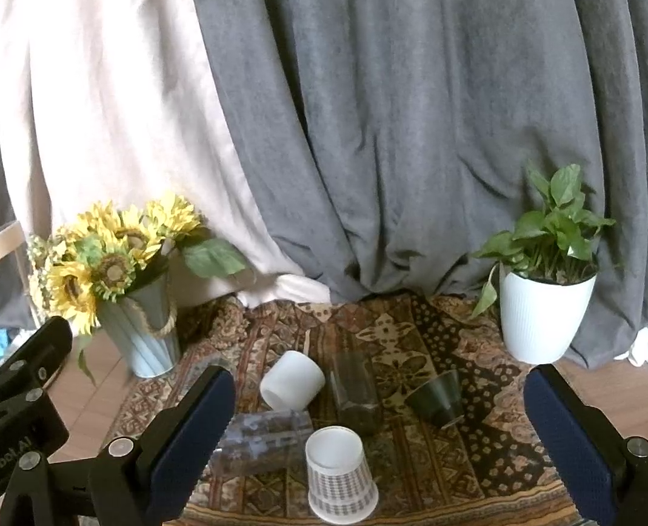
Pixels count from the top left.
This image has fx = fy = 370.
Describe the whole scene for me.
Several cups and clear containers sit on a patterned rug in front of pale and grey curtains. A bucket of yellow sunflowers stands on the left and a leafy green plant in a white pot stands on the right. Dark gripper jaws reach in from the lower left and lower right.
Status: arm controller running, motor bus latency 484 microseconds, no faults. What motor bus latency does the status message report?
484 microseconds
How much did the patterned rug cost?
Can't tell from the photo.
Please determine whether the surface at (634, 36) is closer to the camera than the surface at (484, 368). Reply YES or NO.
YES.
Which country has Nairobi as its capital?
Kenya
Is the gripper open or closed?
It is open.
For this photo, is the checked white paper cup @ (342, 475) or the surface at (149, 403) closer to the camera?
The checked white paper cup @ (342, 475).
Given the surface at (394, 429) and the surface at (162, 203), return the one farther from the camera.
The surface at (162, 203).
